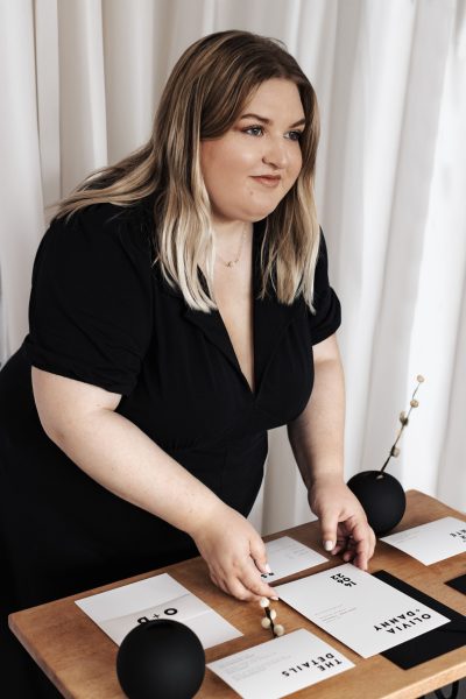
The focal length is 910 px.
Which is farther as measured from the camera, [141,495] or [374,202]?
[374,202]

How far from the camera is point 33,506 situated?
4.86 ft

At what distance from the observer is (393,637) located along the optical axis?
119 centimetres

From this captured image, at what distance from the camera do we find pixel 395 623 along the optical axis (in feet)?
4.02

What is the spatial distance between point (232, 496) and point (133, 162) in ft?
1.90

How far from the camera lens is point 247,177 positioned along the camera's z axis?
1352mm

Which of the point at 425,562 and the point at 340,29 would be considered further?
the point at 340,29

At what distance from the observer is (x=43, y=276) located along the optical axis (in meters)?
1.30

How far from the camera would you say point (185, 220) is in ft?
4.43

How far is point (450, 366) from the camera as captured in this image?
2.51m

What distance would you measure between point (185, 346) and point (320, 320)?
36 centimetres

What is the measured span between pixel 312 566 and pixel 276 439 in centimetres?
87

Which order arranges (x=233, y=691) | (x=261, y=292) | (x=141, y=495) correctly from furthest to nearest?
(x=261, y=292)
(x=141, y=495)
(x=233, y=691)

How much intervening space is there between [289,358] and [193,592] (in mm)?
420

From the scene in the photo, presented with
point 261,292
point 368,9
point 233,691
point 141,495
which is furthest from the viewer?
point 368,9

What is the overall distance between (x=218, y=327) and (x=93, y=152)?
512 millimetres

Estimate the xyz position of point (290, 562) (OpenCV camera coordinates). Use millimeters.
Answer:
(89, 327, 1403)

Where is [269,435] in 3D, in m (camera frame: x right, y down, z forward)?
(0.09, 0.21, 2.26)

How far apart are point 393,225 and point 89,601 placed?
4.35 ft

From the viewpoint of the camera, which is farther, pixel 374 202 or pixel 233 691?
pixel 374 202

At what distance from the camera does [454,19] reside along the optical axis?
7.29 ft

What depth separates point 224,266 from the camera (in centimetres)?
150

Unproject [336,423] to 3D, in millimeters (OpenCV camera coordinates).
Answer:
(183, 131, 1616)
